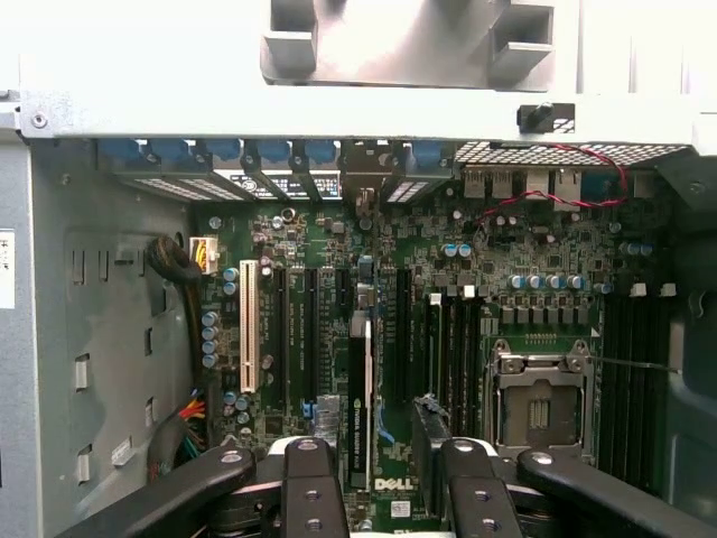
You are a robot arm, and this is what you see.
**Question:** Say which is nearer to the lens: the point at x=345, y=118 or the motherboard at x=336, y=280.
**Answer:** the point at x=345, y=118

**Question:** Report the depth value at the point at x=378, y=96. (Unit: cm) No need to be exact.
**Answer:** 14 centimeters

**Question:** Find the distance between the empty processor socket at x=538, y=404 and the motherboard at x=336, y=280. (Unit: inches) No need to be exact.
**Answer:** 6 inches

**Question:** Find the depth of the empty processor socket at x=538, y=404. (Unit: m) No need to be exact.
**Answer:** 0.30 meters

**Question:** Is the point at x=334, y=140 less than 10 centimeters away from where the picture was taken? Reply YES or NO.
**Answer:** NO

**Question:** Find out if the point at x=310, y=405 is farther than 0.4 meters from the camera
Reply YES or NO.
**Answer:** NO

